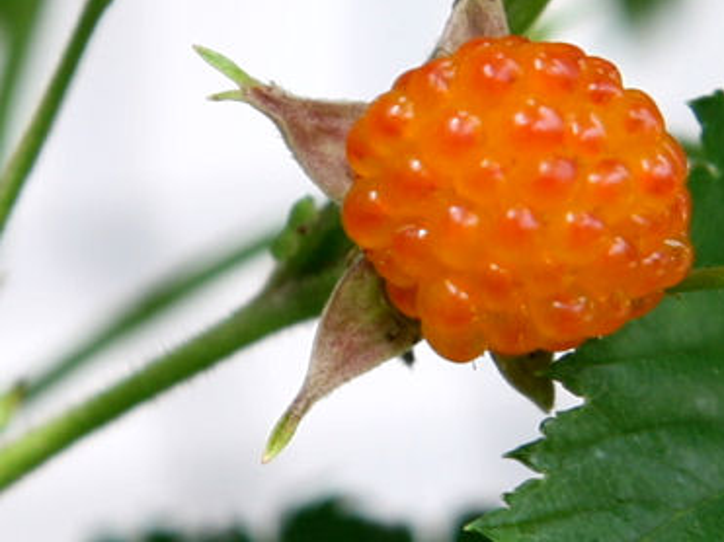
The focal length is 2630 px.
Input: Quick one: depth of the green sepal at (x=346, y=344)? Give it in inches.
Output: About 4.9 inches
Input: Say the depth of the raspberry fruit at (x=518, y=199). Give it in inches.
Output: About 4.8 inches
Input: Estimate depth: pixel (x=588, y=104). Give it in inches.
Output: About 4.8 inches
Input: Find the distance between pixel (x=283, y=275) and the camera. Give it in inches.
Output: About 5.4 inches
